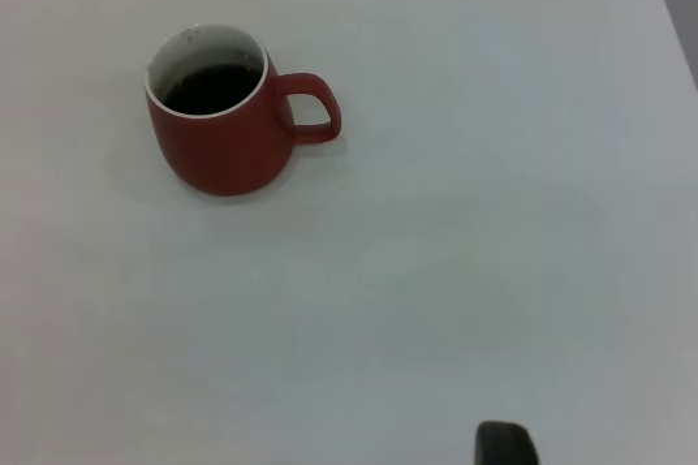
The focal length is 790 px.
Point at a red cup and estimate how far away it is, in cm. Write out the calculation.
Pixel: (227, 137)
Endpoints: (184, 31), (280, 171)
Size in pixels = √((280 - 184)² + (171 - 31)²) = 170 px
Actual size ≈ 11.1 cm
Depth = focal length × actual size / size in pixels = 790 × 11.1 / 170 = 51.6 cm
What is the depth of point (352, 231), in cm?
54.1
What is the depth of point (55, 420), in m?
0.483
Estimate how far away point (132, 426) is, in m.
0.480
